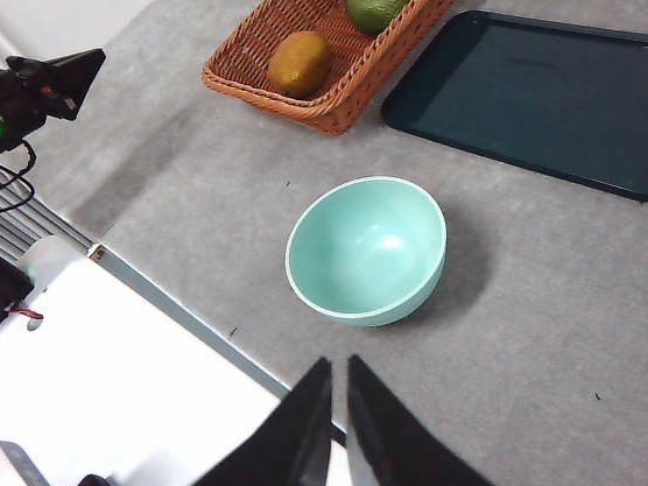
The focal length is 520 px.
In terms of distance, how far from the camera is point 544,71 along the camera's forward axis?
47.1 centimetres

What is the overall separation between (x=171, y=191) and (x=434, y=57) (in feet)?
1.009

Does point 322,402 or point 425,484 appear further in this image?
point 322,402

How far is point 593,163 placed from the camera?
15.79 inches

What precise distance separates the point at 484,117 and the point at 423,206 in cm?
13.7

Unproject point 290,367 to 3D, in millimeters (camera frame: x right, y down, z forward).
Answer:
(-25, 96, 403)

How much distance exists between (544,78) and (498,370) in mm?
272

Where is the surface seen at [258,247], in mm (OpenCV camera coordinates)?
(-60, 4, 483)

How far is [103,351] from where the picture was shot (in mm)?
479

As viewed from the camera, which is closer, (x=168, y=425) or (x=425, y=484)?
(x=425, y=484)

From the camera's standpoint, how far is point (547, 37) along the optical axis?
49.3 cm

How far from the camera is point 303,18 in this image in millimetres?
617

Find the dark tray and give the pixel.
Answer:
(561, 97)

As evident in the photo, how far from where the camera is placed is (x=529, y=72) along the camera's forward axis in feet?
1.563

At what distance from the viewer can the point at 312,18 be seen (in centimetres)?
62.3

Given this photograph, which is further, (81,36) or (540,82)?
(81,36)

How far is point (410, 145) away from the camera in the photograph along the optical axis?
1.592ft

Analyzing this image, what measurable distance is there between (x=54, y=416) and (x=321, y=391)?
440 millimetres
